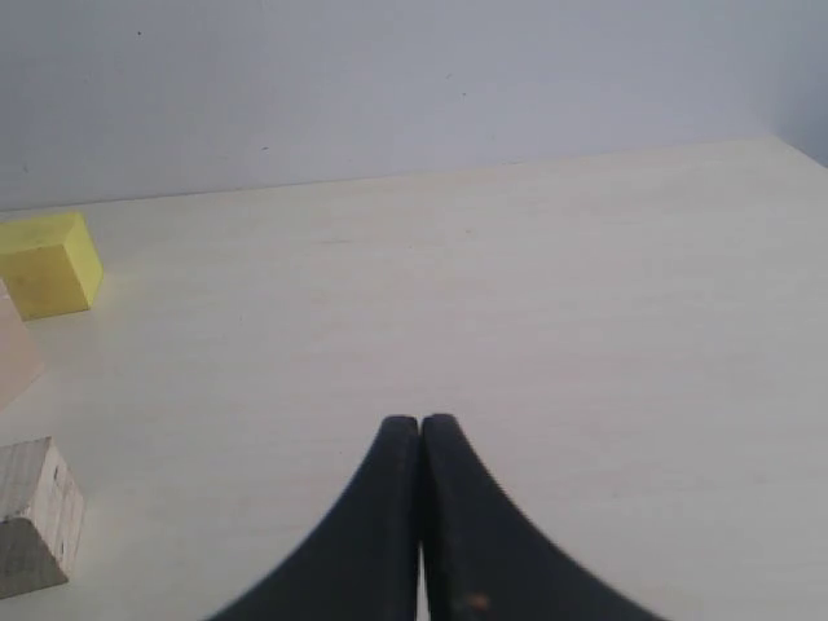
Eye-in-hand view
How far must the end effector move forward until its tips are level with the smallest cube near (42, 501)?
Approx. 14.3 centimetres
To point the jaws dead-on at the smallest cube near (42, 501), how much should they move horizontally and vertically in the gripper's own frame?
Left by 16.9 centimetres and down by 12.1 centimetres
